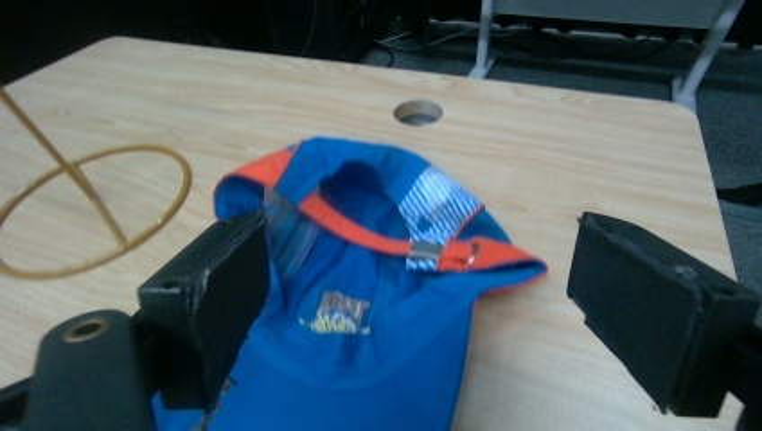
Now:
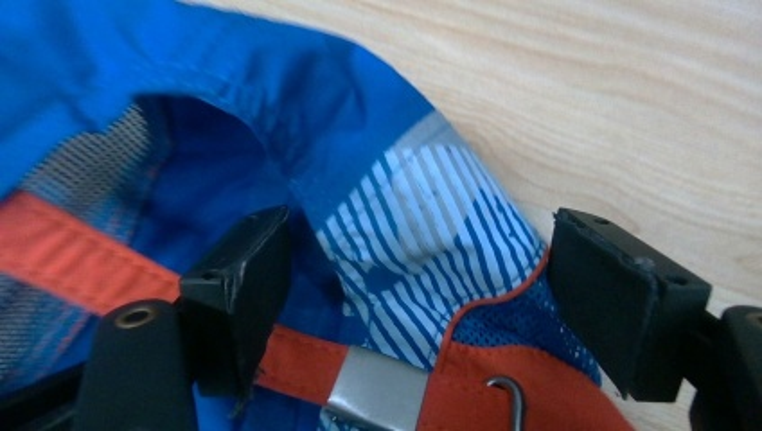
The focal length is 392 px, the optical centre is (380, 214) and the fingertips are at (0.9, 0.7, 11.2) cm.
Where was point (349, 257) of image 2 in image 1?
[410, 215]
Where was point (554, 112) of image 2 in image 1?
[487, 174]
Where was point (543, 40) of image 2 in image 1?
[480, 149]
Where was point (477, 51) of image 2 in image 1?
[451, 155]
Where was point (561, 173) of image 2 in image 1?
[492, 194]
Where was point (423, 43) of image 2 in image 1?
[428, 155]
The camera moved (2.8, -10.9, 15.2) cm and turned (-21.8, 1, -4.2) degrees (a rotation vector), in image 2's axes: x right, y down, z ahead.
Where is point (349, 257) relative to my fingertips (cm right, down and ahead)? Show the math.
In image 1: (410, 215)
Lens distortion: small
Without the rotation = (410, 215) rotated by (21.8, -1, 4.2) degrees = (411, 61)
Shift in y = 61 - 257 = -196 px
Pixels from centre = 61 - 214 = -153 px
Depth = (focal length * move down - pixels from centre * move ahead) / shift = (392 * (-10.9) - (-153) * 15.2) / (-196) = (-4272.8 - (-2325.6)) / (-196) = -1947.2 / (-196) = 9.9 cm
Right of the camera = (x - centre x) * depth / focal length = (349 - 380) * 9.9 / 392 = -0.8 cm
Down from the camera = (y - centre y) * depth / focal length = (257 - 214) * 9.9 / 392 = 1.1 cm
From the fingertips = (right, down, depth) - fingertips = (-0.8, 1.1, 9.9) - (0.9, 0.7, 11.2) = (-1.7, 0.4, -1.3) cm
Between the fingers? yes
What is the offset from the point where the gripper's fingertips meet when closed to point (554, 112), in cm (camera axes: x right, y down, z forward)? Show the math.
In image 1: (487, 174)
Lens distortion: small
Without the rotation = (487, 174) rotated by (21.8, -1, 4.2) degrees = (501, 19)
Shift in y = 19 - 112 = -93 px
Pixels from centre = 19 - 214 = -195 px
Depth = (focal length * move down - pixels from centre * move ahead) / shift = (392 * (-10.9) - (-195) * 15.2) / (-93) = (-4272.8 - (-2964)) / (-93) = -1308.8 / (-93) = 14.1 cm
Right of the camera = (x - centre x) * depth / focal length = (554 - 380) * 14.1 / 392 = 6.3 cm
Down from the camera = (y - centre y) * depth / focal length = (112 - 214) * 14.1 / 392 = -3.7 cm
From the fingertips = (right, down, depth) - fingertips = (6.3, -3.7, 14.1) - (0.9, 0.7, 11.2) = (5.4, -4.4, 2.9) cm
Between the fingers? no
